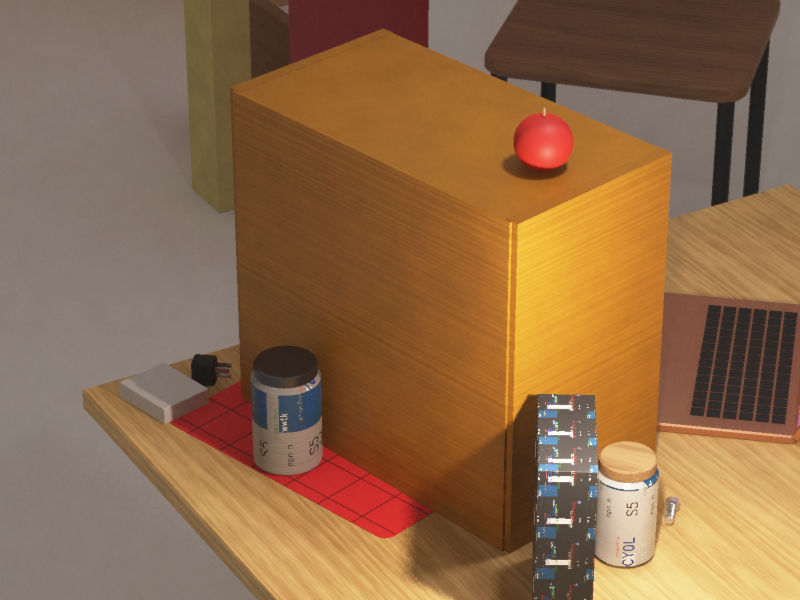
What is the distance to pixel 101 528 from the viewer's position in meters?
3.955

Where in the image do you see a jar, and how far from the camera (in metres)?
(626, 504), 2.789 metres

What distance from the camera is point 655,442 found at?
297.9 cm

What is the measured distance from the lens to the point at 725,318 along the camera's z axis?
3.276m

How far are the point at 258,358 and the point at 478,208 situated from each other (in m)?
0.395

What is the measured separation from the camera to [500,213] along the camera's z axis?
8.785 feet

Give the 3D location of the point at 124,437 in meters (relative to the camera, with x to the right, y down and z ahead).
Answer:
(-0.322, 0.161, 3.069)

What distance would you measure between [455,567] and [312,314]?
0.342 metres

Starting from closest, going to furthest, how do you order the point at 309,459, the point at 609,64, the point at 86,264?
1. the point at 309,459
2. the point at 609,64
3. the point at 86,264

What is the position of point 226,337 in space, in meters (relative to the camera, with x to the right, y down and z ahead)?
(-0.294, 0.064, 4.446)

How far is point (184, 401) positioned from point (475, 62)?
2.433m

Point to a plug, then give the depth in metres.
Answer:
(208,369), 3.145 metres

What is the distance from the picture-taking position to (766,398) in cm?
311.2

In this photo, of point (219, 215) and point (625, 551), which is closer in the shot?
point (625, 551)

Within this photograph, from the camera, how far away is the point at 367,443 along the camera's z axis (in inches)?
117.19

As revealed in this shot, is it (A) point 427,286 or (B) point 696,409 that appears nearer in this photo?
(A) point 427,286

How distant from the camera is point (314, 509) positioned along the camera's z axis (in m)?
2.934

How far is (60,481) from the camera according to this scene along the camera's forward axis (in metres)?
4.066

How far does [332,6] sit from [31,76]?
1.244 metres
